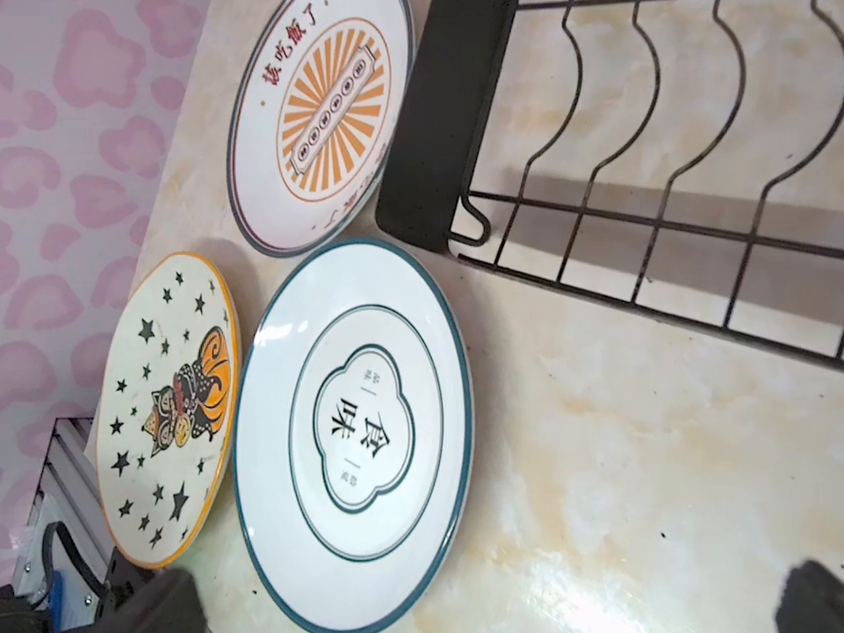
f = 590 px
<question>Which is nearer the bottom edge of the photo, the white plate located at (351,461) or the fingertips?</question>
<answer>The fingertips</answer>
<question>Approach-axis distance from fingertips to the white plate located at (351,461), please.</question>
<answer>8.0 in</answer>
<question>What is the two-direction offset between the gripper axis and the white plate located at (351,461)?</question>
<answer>Left: 3.0 in, down: 6.6 in</answer>
